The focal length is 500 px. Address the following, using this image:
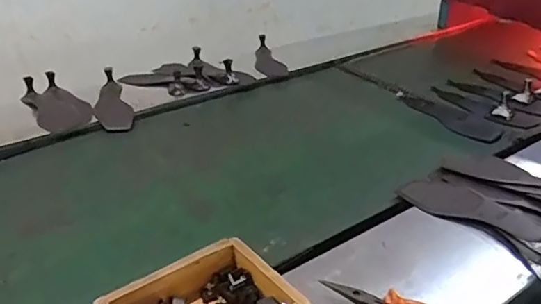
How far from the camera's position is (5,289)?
2.186 ft

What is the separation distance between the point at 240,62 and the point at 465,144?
132.6 centimetres

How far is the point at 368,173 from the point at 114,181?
1.447 feet

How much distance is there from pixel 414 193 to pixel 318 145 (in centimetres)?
24.0

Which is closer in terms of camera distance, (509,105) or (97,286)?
(97,286)

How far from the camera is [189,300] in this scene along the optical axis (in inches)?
23.06

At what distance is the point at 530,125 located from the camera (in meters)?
1.034

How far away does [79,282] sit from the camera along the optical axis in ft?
2.210

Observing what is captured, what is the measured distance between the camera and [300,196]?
2.784ft

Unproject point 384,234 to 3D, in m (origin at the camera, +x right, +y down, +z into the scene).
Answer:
(0.160, 0.116, 0.700)

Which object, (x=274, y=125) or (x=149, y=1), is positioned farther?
(x=149, y=1)

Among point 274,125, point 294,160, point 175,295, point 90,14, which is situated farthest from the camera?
point 90,14

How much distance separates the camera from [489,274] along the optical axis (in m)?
0.639

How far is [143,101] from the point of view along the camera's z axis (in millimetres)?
1131

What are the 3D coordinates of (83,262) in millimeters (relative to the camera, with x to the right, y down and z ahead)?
(-262, 154, 701)

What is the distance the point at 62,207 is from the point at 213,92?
500mm

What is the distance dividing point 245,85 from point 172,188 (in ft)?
1.439

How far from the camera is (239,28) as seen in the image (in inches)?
82.98

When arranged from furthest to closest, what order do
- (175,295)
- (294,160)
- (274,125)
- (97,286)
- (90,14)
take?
(90,14)
(274,125)
(294,160)
(97,286)
(175,295)

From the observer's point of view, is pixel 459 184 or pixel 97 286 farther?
pixel 459 184

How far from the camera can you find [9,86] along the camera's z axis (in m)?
1.826

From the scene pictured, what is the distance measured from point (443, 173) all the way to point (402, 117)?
0.267m

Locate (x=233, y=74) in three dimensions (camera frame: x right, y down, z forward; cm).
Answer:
(-9.0, -18.8, 121.5)
